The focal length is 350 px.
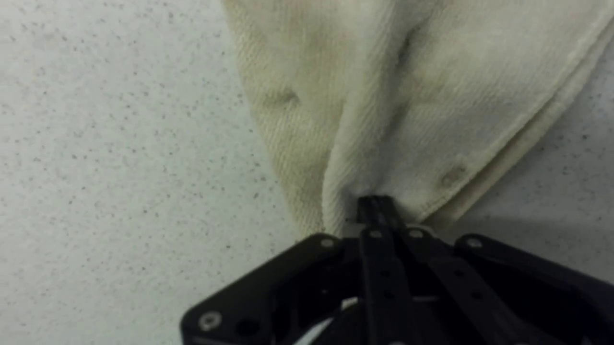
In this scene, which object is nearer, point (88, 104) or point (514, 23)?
point (514, 23)

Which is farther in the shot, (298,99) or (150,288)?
(150,288)

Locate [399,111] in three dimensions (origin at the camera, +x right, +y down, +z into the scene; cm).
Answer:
(3.8, -2.6, 14.8)

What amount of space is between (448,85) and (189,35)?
0.375 ft

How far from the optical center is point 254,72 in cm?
15.8

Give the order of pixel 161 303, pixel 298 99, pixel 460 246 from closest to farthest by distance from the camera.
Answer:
1. pixel 460 246
2. pixel 298 99
3. pixel 161 303

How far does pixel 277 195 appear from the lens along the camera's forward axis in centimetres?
18.1

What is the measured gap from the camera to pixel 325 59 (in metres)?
0.149

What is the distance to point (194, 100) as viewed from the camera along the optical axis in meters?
0.169

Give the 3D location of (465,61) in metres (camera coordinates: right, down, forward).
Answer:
(0.061, -0.044, 0.137)

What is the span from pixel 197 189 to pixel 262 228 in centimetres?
4.0

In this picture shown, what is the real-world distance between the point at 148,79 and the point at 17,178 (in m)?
0.105

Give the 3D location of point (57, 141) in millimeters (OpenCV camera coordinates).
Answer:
(-133, -17, 187)

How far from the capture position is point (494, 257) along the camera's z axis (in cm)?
11.1

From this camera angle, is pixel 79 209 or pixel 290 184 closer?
pixel 290 184

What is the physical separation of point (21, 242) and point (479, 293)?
25.2cm

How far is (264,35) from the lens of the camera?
152 mm

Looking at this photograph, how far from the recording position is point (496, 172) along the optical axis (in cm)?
15.3

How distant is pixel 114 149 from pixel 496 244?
181 millimetres

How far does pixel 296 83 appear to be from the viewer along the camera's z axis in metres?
0.154

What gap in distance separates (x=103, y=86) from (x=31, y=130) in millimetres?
53

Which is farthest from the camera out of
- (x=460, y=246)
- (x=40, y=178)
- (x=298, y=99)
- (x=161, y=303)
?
(x=161, y=303)

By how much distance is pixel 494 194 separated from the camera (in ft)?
0.538
